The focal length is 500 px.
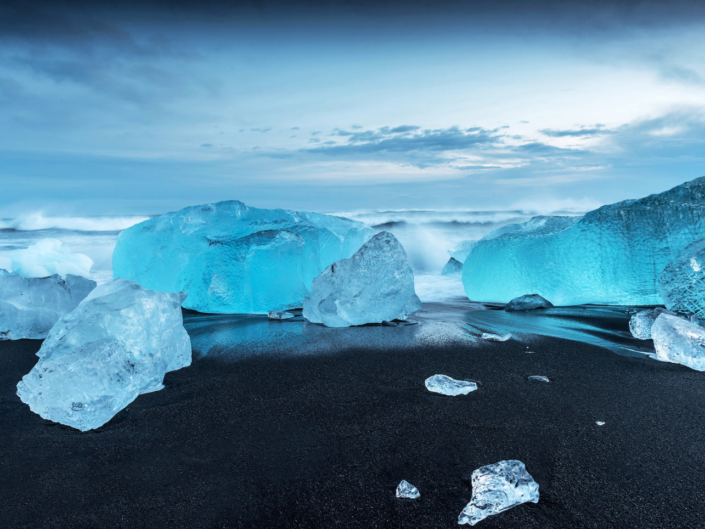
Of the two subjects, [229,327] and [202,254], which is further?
[202,254]

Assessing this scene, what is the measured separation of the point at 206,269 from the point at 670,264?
3.78 m

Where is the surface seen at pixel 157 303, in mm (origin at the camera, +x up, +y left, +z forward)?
(-205, 1029, 2604)

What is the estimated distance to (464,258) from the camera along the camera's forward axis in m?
6.29

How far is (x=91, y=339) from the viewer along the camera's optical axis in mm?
2316

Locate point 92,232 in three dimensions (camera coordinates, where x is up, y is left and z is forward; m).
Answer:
(1.06, 8.61, 16.28)

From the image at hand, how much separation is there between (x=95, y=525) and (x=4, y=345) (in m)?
2.36

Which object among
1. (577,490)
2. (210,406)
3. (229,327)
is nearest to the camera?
(577,490)

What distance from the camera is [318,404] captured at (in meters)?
2.08

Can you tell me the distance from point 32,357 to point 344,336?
1.89 metres

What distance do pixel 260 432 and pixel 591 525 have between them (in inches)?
43.0

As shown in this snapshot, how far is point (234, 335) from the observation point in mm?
3395

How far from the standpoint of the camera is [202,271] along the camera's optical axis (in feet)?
14.6

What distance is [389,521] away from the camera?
1.32 m

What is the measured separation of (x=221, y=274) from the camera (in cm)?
436

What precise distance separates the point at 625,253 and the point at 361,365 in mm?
3059

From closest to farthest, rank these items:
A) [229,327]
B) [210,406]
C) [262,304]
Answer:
[210,406]
[229,327]
[262,304]

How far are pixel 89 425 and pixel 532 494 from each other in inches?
62.7

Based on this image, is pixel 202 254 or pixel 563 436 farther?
pixel 202 254

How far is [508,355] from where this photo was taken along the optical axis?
2.75 m

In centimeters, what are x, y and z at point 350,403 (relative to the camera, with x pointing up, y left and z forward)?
(-58, 1, 208)

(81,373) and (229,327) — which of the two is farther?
(229,327)

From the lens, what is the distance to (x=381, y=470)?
1.55m
